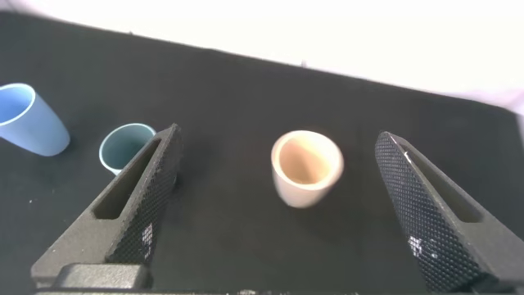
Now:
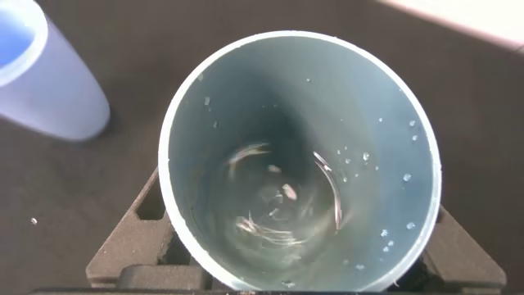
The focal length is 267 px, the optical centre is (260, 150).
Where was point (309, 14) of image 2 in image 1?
[183, 65]
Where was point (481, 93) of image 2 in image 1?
[276, 89]
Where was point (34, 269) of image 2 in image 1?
[35, 223]
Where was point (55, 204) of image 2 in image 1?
[43, 190]
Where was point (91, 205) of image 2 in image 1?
[64, 186]
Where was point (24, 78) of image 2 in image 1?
[26, 117]
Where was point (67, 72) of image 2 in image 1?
[45, 114]
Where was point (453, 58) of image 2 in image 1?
[263, 74]
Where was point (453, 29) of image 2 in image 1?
[263, 60]
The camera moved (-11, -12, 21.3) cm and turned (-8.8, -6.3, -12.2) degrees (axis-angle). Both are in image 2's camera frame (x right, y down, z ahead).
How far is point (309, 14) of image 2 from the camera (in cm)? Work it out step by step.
In image 1: (183, 65)
Lens distortion: small
Without the rotation = (183, 65) rotated by (8.8, 6.3, 12.2) degrees = (235, 8)
Disparity in x = 235 - 309 = -74 px
Pixels from centre = 235 - 260 = -25 px
Depth = (focal length * move right - pixels from centre * move ahead) / disparity = (267 * (-11) - (-25) * 21.3) / (-74) = (-2937 - (-532.5)) / (-74) = -2404.5 / (-74) = 32.5 cm
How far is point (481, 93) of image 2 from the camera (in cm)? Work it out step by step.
In image 1: (276, 89)
Lens distortion: small
Without the rotation = (276, 89) rotated by (8.8, 6.3, 12.2) degrees = (325, 51)
Disparity in x = 325 - 481 = -156 px
Pixels from centre = 325 - 260 = 65 px
Depth = (focal length * move right - pixels from centre * move ahead) / disparity = (267 * (-11) - 65 * 21.3) / (-156) = (-2937 - 1384.5) / (-156) = -4321.5 / (-156) = 27.7 cm
